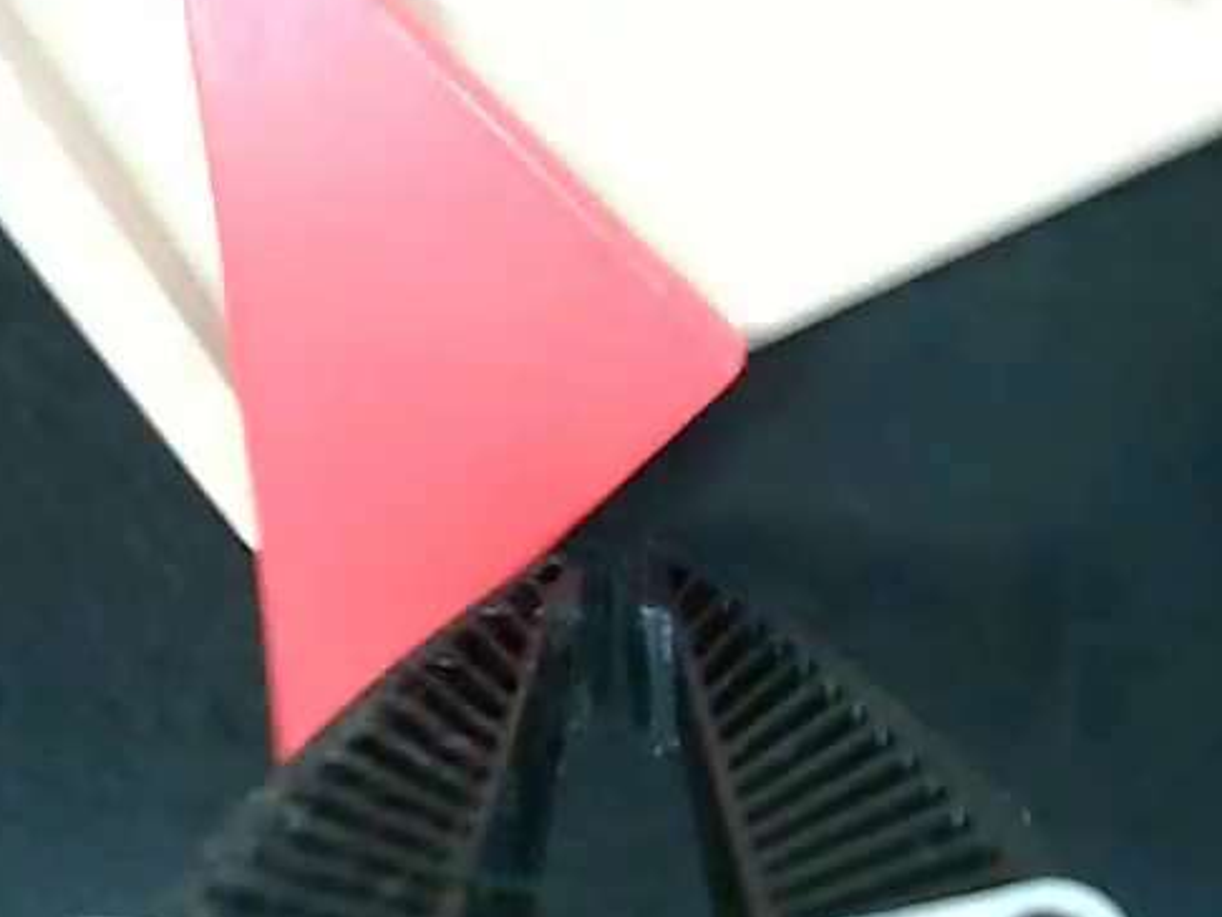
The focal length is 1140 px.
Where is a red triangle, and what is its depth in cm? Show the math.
Pixel: (406, 343)
Opposite edges: (226, 297), (643, 246)
Size in pixels = √((643 - 226)² + (297 - 246)²) = 420 px
Real size ≈ 4.4 cm
Depth = focal length · real size / size in pixels = 1140 · 4.4 / 420 = 11.9 cm
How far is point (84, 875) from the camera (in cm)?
16.0
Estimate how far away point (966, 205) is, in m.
0.123
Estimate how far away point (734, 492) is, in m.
0.138
